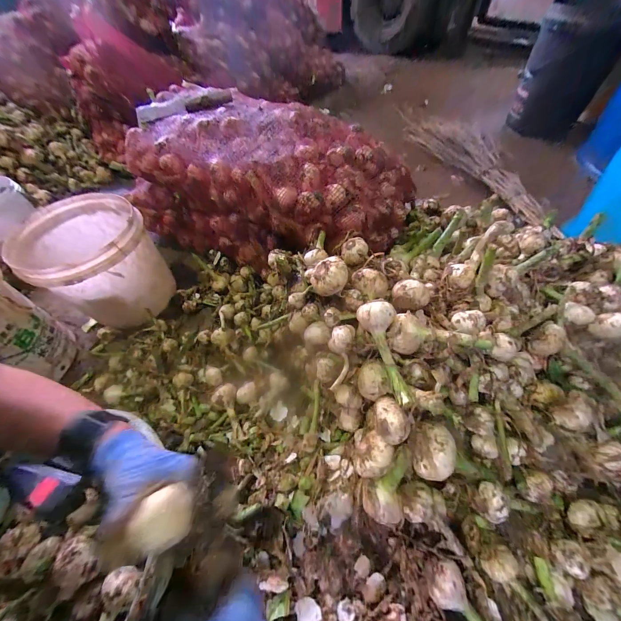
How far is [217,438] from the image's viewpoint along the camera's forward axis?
494mm

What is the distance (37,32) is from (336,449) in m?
2.24

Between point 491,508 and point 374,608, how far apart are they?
20.3 centimetres

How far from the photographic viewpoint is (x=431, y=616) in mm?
333

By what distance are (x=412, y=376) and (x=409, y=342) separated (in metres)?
0.05

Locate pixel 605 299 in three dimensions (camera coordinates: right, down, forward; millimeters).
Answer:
(516, -19, 459)

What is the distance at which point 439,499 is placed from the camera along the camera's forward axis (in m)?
0.39

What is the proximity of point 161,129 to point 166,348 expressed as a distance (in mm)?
529

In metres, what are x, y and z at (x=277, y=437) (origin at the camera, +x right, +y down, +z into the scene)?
(-0.061, 0.232, 0.480)

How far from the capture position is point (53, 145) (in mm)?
1181

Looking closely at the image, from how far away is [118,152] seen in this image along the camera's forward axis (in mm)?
1155

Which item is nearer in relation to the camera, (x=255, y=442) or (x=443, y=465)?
(x=443, y=465)

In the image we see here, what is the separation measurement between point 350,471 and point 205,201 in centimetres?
66.9

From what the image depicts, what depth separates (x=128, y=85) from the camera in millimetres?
1062

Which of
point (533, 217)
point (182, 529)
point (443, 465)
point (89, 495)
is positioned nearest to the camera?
point (182, 529)

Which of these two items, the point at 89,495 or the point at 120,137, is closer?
the point at 89,495

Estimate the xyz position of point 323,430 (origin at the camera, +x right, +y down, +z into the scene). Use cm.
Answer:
(2.4, 22.3, 48.8)

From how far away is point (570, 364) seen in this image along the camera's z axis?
0.45m

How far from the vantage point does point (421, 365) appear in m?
0.37

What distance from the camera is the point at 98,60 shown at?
1064 millimetres

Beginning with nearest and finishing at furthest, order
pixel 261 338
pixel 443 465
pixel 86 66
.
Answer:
pixel 443 465
pixel 261 338
pixel 86 66

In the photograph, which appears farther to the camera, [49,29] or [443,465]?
[49,29]

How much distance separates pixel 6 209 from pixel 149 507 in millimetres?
1152
